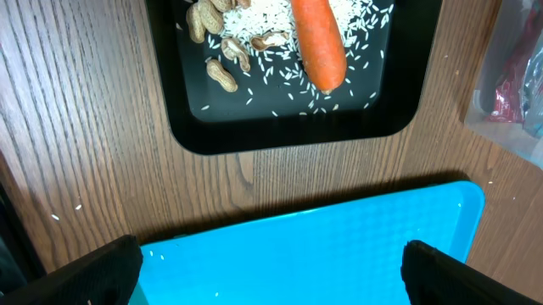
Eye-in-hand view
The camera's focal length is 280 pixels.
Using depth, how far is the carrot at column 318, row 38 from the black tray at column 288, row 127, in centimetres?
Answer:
Just about 7.4 cm.
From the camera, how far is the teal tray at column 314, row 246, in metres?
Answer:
It's about 0.315 m away.
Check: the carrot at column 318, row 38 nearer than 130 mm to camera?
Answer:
No.
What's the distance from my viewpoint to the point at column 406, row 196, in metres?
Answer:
It's 0.309 m away.
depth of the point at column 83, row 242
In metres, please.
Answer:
The camera is 0.258 m from the point at column 83, row 242.
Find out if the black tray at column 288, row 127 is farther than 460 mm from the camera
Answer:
No.
